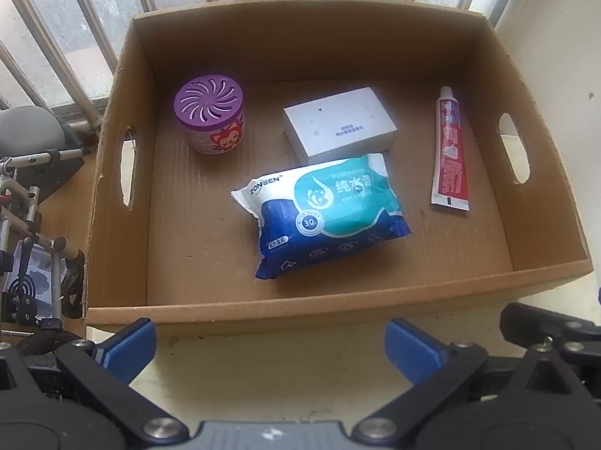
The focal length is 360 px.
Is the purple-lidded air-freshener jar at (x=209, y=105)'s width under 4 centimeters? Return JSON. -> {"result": false}
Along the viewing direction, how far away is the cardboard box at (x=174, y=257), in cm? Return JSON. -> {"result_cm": 30.1}
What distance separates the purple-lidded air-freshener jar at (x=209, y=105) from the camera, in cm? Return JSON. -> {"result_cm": 29.4}
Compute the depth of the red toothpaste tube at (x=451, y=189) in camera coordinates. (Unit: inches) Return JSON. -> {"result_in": 12.3}
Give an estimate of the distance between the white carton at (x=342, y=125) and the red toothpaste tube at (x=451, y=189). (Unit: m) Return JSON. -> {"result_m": 0.120}
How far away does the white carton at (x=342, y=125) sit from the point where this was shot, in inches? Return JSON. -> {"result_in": 11.9}
